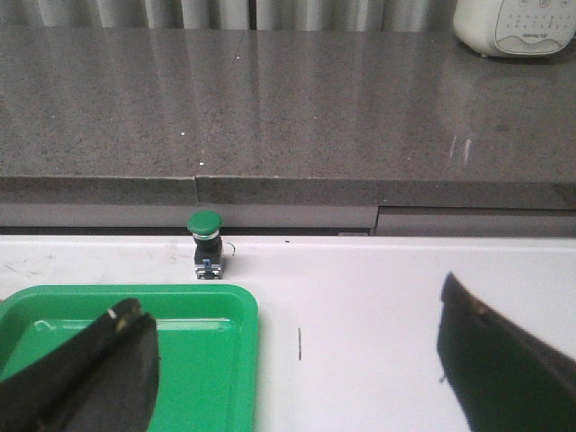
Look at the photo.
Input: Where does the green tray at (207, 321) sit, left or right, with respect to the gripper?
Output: left
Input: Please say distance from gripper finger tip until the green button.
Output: 0.38 metres
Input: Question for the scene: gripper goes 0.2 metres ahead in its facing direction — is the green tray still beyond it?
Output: yes
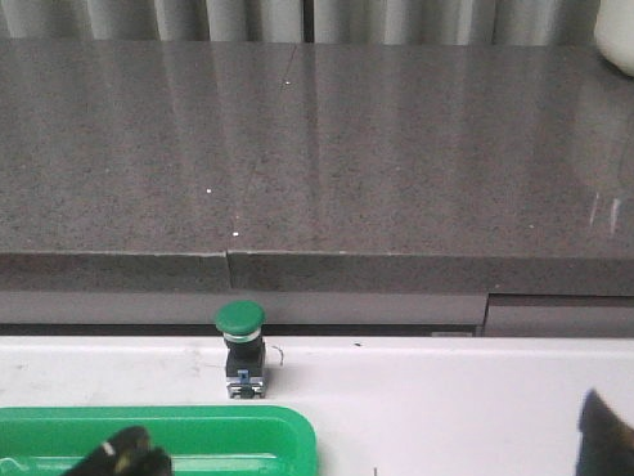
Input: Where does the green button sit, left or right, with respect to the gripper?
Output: left
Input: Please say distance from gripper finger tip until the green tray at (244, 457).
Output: 0.38 metres
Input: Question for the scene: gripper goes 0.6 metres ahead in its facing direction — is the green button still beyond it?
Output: no
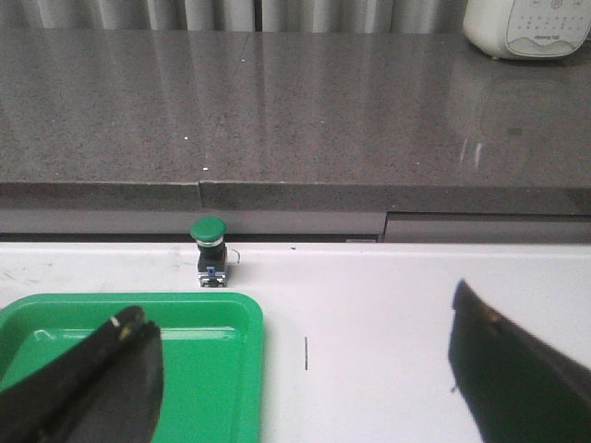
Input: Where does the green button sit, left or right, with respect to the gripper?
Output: left
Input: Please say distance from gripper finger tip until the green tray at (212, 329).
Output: 0.37 metres
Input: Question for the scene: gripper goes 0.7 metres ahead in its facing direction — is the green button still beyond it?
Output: no
